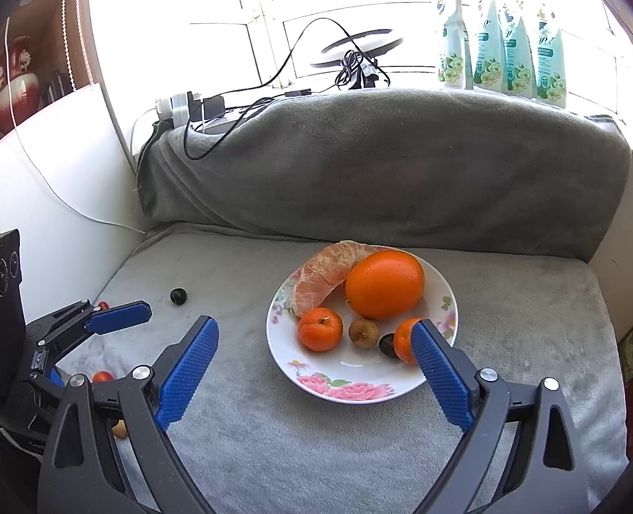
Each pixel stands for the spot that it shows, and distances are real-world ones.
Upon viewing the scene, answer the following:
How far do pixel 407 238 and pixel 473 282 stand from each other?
103 mm

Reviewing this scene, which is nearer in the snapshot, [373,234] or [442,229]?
[442,229]

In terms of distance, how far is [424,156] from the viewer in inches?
9.25

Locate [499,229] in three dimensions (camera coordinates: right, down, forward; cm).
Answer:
(22.5, -3.3, 25.4)

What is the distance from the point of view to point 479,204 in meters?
0.246

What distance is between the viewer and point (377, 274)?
0.712 ft

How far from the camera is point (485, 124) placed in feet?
0.606

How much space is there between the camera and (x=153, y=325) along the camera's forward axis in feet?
0.980

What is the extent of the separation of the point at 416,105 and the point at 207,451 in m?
0.380

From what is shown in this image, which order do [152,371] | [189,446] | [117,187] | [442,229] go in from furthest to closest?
[117,187]
[442,229]
[189,446]
[152,371]

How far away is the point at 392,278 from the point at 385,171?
12.3 centimetres

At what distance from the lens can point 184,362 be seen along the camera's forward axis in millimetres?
78

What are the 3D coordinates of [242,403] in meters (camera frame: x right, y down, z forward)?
(-0.069, 0.139, 0.204)

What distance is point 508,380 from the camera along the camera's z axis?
0.531 feet

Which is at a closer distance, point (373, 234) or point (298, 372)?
point (298, 372)

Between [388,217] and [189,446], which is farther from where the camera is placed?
[388,217]

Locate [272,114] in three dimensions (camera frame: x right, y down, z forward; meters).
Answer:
(-0.048, -0.158, 0.250)

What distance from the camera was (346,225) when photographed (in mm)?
332

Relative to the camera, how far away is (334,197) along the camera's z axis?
303 mm

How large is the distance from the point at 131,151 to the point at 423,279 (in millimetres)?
581

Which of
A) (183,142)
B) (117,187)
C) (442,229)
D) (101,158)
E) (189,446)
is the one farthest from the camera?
(117,187)

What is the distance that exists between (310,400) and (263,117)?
29.3cm

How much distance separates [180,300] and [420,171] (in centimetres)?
34.7
